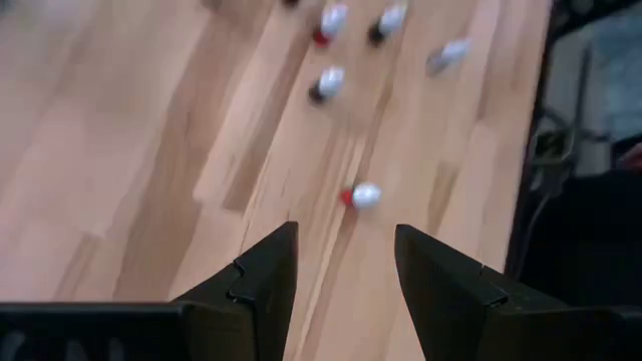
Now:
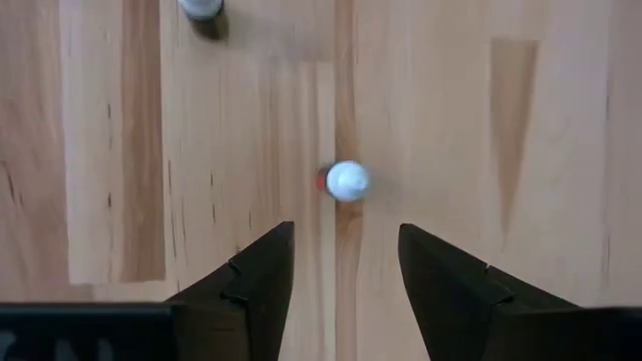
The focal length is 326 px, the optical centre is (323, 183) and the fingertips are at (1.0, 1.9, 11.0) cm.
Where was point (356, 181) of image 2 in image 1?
[372, 194]
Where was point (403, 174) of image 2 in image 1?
[382, 208]
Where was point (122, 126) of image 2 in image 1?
[255, 126]
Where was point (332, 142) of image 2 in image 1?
[354, 174]
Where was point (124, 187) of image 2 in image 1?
[243, 156]
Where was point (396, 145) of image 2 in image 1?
[383, 190]
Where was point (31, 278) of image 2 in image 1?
[174, 183]
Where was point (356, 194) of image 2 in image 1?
[369, 202]
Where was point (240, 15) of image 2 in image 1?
[333, 99]
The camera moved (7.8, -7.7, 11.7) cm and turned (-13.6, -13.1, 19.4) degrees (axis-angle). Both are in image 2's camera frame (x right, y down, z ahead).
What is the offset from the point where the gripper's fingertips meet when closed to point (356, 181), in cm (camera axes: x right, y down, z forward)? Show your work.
Same point in image 1: (372, 194)
Lens distortion: small
Corrected for the turn = (372, 194) rotated by (13.6, 13.1, -19.4) degrees = (441, 83)
Parallax in y = 83 − 181 = -98 px
Pixels from centre = 83 − 183 = -100 px
Depth = (focal length × move down − pixels from centre × move ahead) / parallax = (326 × (-7.7) − (-100) × 11.7) / (-98) = (-2510.2 − (-1170)) / (-98) = -1340.2 / (-98) = 13.7 cm
Right of the camera = (x − centre x) × depth / focal length = (356 − 323) × 13.7 / 326 = 1.4 cm
Down from the camera = (y − centre y) × depth / focal length = (181 − 183) × 13.7 / 326 = -0.1 cm
From the fingertips = (right, down, depth) − fingertips = (1.4, -0.1, 13.7) − (1.0, 1.9, 11.0) = (0.4, -2.0, 2.7) cm
Between the fingers? no
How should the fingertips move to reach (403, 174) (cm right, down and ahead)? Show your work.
Same point in image 1: (382, 208)
Lens distortion: small
Corrected for the turn = (382, 208) rotated by (13.6, 13.1, -19.4) degrees = (456, 94)
Parallax in y = 94 − 174 = -80 px
Pixels from centre = 94 − 183 = -89 px
Depth = (focal length × move down − pixels from centre × move ahead) / parallax = (326 × (-7.7) − (-89) × 11.7) / (-80) = (-2510.2 − (-1041.3)) / (-80) = -1468.9 / (-80) = 18.4 cm
Right of the camera = (x − centre x) × depth / focal length = (403 − 323) × 18.4 / 326 = 4.5 cm
Down from the camera = (y − centre y) × depth / focal length = (174 − 183) × 18.4 / 326 = -0.5 cm
From the fingertips = (right, down, depth) − fingertips = (4.5, -0.5, 18.4) − (1.0, 1.9, 11.0) = (3.5, -2.4, 7.4) cm
Between the fingers? no
